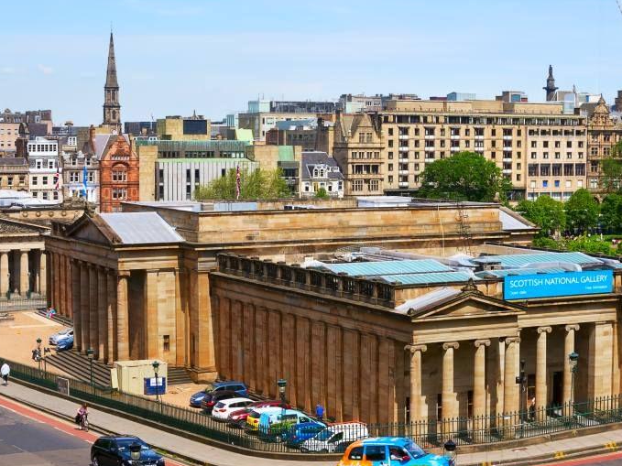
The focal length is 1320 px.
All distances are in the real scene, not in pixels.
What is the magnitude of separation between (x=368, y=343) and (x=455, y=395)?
616 centimetres

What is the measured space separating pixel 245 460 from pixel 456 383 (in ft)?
44.6

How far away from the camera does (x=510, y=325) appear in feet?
249

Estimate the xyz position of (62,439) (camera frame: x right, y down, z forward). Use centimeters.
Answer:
(-1478, 1233, 7819)

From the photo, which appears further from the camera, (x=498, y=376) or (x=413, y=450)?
(x=498, y=376)

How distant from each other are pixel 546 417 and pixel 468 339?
22.7 ft

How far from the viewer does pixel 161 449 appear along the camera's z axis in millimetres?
74013

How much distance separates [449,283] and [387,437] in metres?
11.9

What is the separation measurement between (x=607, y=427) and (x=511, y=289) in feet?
31.4

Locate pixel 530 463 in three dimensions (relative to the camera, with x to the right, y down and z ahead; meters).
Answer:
(11.35, 11.91, 67.98)

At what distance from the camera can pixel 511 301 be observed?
7651 cm

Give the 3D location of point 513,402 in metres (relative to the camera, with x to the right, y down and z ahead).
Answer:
(11.75, 9.84, 76.53)

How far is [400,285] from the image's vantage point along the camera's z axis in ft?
246

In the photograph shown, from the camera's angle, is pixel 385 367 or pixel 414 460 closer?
pixel 414 460

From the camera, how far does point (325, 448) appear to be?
70.5 meters

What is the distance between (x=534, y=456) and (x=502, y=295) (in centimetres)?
1166

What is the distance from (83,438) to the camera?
78.5 m

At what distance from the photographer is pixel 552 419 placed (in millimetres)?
76094

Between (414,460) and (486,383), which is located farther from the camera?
(486,383)

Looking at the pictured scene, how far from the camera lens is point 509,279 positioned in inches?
3020

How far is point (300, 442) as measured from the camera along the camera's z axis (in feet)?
233
